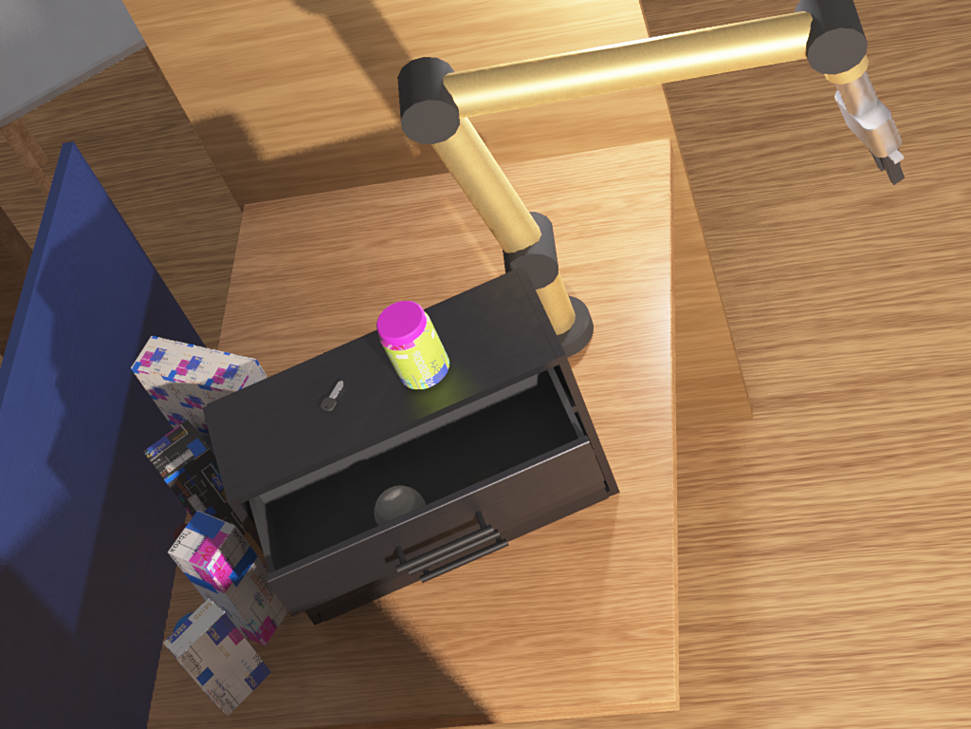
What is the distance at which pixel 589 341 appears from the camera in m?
2.67

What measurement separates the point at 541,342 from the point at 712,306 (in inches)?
39.46

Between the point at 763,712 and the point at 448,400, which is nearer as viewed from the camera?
the point at 448,400

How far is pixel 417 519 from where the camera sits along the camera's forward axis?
7.173ft

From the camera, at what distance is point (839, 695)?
3087 millimetres

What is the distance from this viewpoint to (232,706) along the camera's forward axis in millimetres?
2447

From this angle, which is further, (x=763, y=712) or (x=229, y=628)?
(x=763, y=712)

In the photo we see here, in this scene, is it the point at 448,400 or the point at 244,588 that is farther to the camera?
the point at 244,588

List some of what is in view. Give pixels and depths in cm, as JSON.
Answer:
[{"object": "jar", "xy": [412, 345], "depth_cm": 221.3}]

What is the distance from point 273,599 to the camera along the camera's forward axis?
8.166 ft

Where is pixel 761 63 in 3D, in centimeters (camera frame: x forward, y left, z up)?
(228.0, -35.4, 38.6)

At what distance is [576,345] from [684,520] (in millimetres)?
841

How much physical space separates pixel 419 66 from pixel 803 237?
1.62 meters

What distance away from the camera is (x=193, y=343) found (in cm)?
337.8

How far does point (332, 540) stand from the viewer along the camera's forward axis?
2304 mm

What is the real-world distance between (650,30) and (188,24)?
5.716ft

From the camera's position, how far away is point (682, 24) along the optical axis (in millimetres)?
4227

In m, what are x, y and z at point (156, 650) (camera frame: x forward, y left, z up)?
(3.067, 0.566, -0.493)
